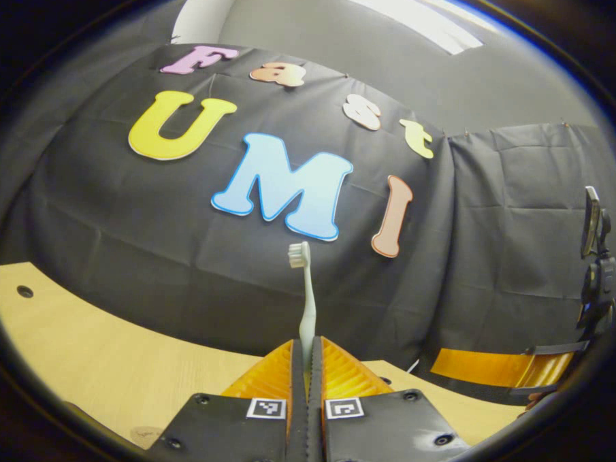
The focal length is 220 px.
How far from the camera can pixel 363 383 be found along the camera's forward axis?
7.5cm

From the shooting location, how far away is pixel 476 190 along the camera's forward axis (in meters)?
0.874

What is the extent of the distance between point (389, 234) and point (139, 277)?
2.894ft

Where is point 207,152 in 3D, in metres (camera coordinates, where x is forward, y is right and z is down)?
(0.611, -0.324, -0.295)

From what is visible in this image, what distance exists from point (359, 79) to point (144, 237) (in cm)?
130.7

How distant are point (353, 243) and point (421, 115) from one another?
109.8 centimetres

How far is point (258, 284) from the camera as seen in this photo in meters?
0.618

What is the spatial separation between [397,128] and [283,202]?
772mm

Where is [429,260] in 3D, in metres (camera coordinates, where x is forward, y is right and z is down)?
(0.871, 0.550, 0.144)

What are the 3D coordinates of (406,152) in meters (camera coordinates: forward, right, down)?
(0.923, 0.475, -0.438)

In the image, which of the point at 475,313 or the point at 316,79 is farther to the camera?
the point at 316,79

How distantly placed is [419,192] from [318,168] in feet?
1.702

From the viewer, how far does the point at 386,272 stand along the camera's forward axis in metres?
0.801

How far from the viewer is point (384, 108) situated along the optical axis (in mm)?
938

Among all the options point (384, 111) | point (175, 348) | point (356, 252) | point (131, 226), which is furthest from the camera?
point (384, 111)

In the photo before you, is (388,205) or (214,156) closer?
(214,156)

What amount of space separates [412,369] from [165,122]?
1.606 meters

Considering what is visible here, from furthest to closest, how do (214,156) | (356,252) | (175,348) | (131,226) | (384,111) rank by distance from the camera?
(384,111), (356,252), (214,156), (131,226), (175,348)

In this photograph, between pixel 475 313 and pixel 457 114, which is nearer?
pixel 475 313

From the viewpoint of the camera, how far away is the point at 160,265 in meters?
0.509

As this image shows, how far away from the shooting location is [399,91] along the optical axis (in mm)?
976

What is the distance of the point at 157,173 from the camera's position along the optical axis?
1.758 feet

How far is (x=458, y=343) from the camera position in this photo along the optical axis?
0.660m
